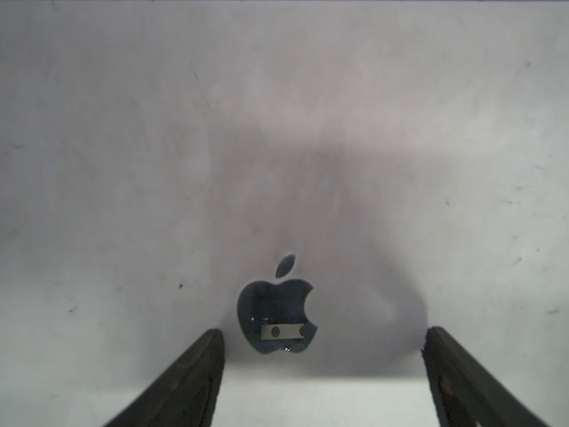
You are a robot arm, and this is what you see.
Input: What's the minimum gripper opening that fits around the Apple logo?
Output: ~2.6 cm.
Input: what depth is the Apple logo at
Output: ~9.8 cm.
